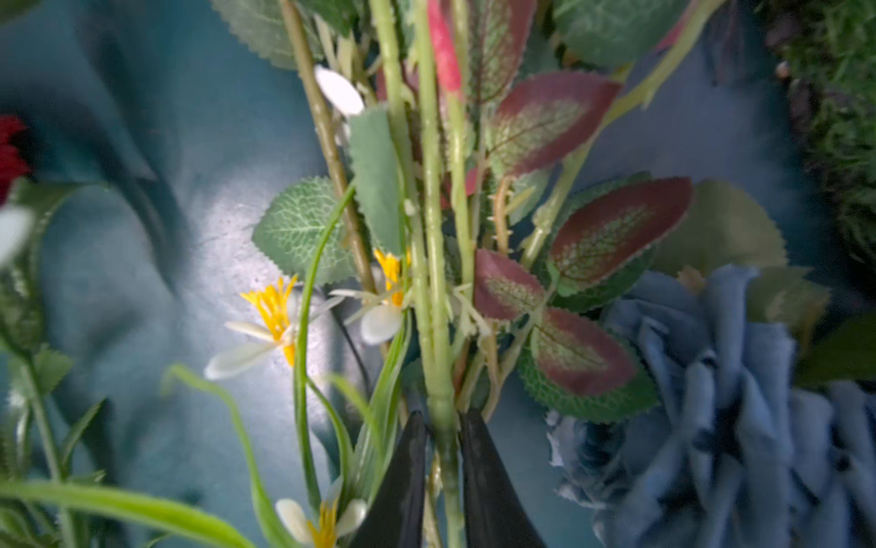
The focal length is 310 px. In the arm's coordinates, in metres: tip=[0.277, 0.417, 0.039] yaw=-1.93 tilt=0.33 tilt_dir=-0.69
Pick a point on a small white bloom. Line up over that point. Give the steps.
Small white bloom: at (339, 90)
Going straight down, the gripper lands at: (439, 437)
Error right in the image ≈ -0.025 m
Error up in the image ≈ 0.092 m
Image right, in the arm's axes = (cos(yaw), sin(yaw)) = (cos(-1.93), sin(-1.93)) = (-0.352, -0.936)
Image up, in the arm's axes = (-sin(yaw), cos(yaw)) = (0.936, -0.352)
Move = error right * image right + error up * image up = -0.025 * (-0.352, -0.936) + 0.092 * (0.936, -0.352) = (0.095, -0.009) m
Target = tip + move = (0.277, 0.417) + (0.095, -0.009) = (0.372, 0.408) m
Length of the move = sqrt(0.095^2 + (-0.009)^2) = 0.095 m
Already lined up (within 0.02 m)? 0.095 >= 0.02, so no
